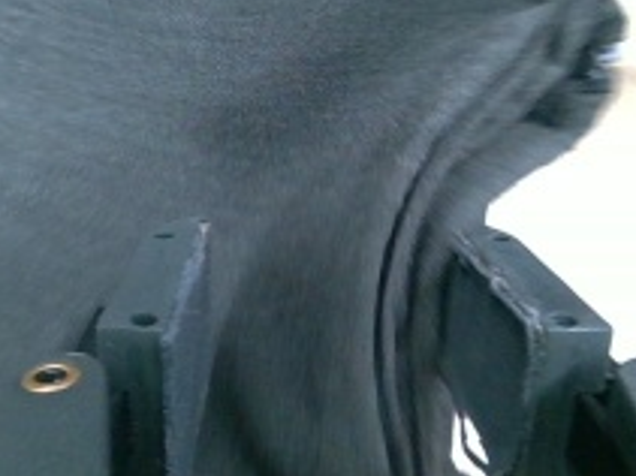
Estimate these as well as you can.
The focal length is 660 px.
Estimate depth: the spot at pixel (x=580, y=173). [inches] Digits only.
9.6
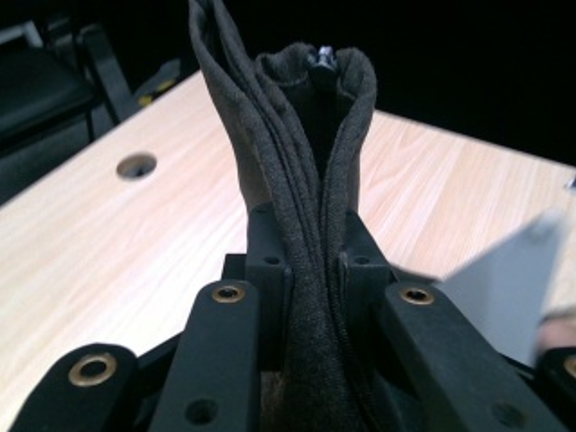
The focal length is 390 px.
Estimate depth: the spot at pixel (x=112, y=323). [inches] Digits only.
12.9
